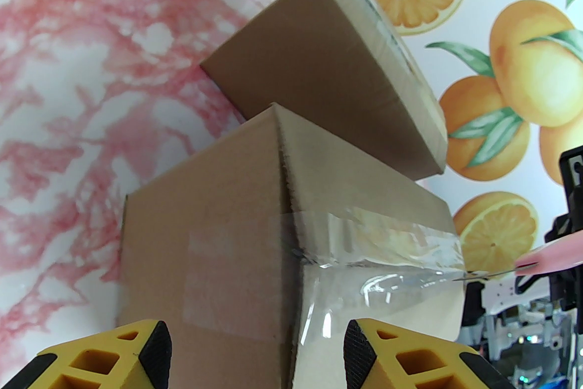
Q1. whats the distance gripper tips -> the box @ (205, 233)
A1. It's 6 cm.

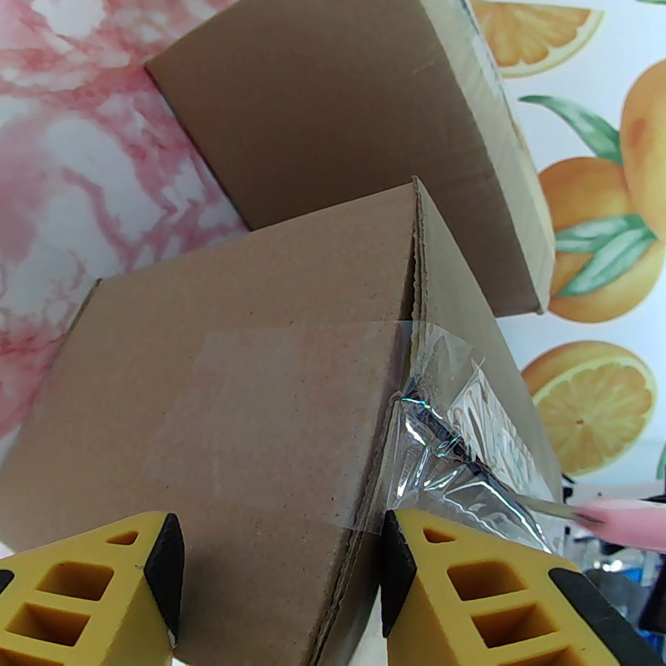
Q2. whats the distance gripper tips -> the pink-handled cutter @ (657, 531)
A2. It's 10 cm.

